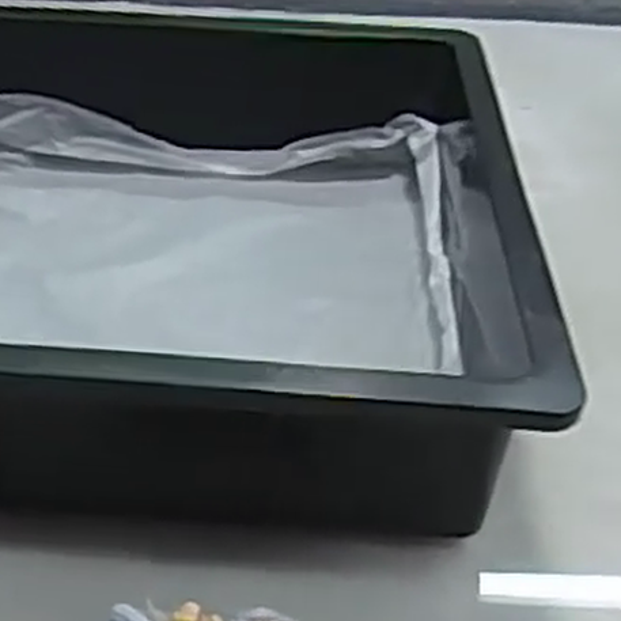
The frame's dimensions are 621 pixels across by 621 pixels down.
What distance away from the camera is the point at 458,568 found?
436mm

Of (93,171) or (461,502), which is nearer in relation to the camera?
(461,502)

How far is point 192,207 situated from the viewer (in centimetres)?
60.9

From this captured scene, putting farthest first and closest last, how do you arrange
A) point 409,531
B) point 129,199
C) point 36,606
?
point 129,199, point 409,531, point 36,606

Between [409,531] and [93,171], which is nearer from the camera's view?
[409,531]

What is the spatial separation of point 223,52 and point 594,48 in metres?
0.270

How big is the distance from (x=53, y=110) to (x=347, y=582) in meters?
0.333

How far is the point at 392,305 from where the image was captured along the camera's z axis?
0.556m

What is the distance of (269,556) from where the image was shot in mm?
438

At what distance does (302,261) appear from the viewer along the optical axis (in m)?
0.582

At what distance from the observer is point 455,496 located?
436 millimetres

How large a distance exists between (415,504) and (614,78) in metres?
0.447

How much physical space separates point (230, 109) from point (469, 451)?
44.0cm

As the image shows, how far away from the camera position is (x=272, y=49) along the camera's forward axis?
30.68 inches

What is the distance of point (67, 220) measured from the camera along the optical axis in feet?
1.918

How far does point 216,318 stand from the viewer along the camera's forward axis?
0.538 meters

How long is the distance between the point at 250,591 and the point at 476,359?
0.481ft

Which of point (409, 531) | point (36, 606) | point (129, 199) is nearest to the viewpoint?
point (36, 606)

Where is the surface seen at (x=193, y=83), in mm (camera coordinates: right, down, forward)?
(-85, -165, 785)

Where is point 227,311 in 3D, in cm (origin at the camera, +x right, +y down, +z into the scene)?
(-4.2, 0.1, 54.3)

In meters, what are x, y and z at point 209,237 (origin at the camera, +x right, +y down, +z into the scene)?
(-0.055, -0.040, 0.591)

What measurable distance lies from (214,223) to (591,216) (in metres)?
0.212
